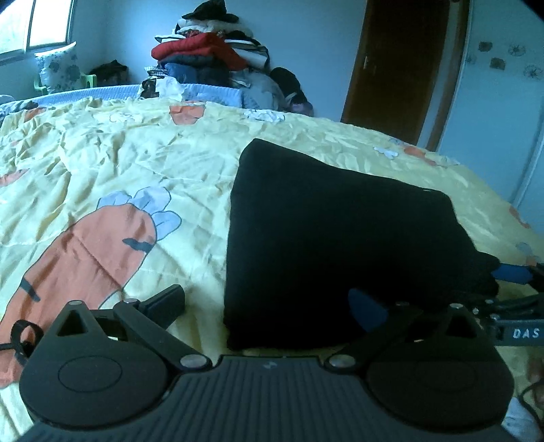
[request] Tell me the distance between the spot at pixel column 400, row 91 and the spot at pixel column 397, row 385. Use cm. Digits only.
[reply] 263.3
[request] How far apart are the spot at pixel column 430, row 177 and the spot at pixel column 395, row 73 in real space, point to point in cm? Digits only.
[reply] 216.9
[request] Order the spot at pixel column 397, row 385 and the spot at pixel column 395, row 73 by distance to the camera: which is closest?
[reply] spot at pixel column 397, row 385
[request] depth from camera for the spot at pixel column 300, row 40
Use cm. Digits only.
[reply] 181.5
